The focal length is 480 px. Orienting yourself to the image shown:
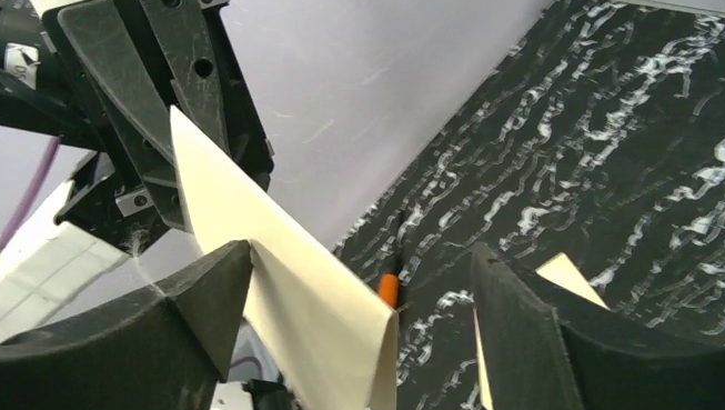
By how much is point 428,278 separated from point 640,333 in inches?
23.72

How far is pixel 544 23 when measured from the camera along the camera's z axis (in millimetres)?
777

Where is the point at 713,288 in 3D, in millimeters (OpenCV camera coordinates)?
(333, 79, 441)

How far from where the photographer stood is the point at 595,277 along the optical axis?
518 millimetres

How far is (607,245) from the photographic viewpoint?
20.77 inches

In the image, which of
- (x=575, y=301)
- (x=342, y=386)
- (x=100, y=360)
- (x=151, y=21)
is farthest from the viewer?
(x=151, y=21)

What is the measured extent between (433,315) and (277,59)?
416 millimetres

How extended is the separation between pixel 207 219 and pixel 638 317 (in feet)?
1.508

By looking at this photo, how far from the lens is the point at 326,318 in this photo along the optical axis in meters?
0.127

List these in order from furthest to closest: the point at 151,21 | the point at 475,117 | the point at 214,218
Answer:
the point at 475,117 → the point at 151,21 → the point at 214,218

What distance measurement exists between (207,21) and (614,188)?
0.500m

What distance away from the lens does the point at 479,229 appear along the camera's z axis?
25.73 inches

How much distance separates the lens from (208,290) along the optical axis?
11.2cm

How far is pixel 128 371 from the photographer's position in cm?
7.7

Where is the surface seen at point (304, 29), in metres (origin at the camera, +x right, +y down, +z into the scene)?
(-0.082, -0.251, 0.685)

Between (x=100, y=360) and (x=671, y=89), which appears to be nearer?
(x=100, y=360)

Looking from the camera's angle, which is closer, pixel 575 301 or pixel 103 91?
pixel 575 301

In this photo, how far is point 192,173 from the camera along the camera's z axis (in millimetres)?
168

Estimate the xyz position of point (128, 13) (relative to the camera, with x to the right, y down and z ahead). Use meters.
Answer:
(-0.098, -0.080, 0.202)

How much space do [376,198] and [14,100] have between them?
0.598 m

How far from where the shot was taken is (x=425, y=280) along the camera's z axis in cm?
66.9

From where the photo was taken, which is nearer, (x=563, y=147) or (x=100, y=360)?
(x=100, y=360)

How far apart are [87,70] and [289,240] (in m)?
0.134
